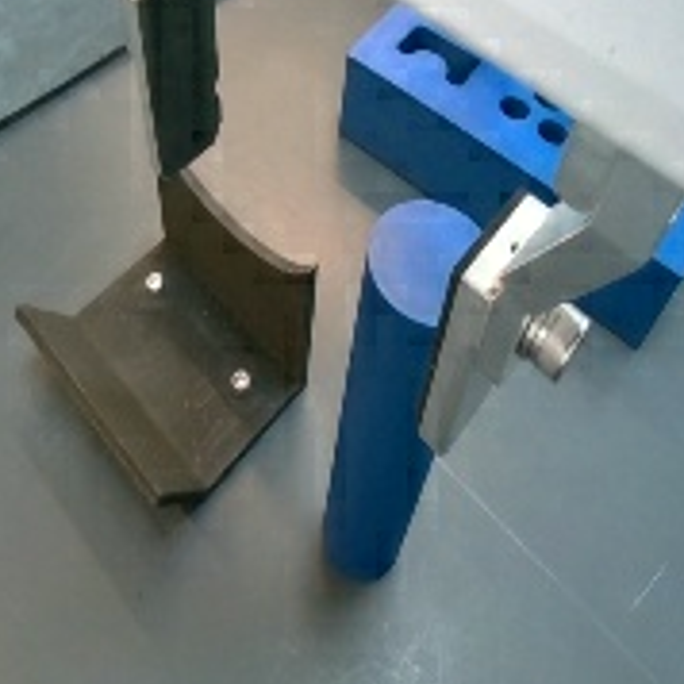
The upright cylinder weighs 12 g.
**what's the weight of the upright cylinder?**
12 g

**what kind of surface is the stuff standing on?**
Smooth grey surface

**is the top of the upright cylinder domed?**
No, its top is flat

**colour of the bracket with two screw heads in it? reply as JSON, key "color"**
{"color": "black"}

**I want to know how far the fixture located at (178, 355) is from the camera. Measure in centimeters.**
33.6

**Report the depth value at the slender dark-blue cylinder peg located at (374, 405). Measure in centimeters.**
21.1

